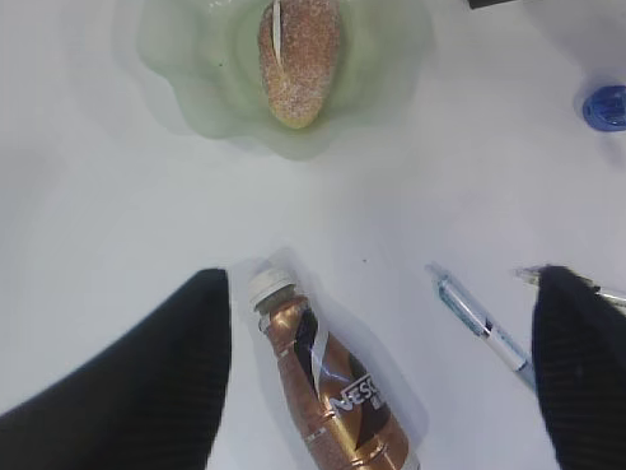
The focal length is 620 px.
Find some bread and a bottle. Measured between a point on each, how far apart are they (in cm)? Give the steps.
Bread: at (298, 66), depth ≈ 45.3 cm
Bottle: at (351, 432), depth ≈ 38.6 cm
Offset in the image plane ≈ 23.7 cm
Depth offset = 45.3 − 38.6 = 6.7 cm
Total distance = √(offset in the image plane² + depth offset²) = √(23.7² + 6.7²) = 24.6 cm
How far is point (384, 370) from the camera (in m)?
0.454
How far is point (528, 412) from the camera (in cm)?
45.6
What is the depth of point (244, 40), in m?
0.516
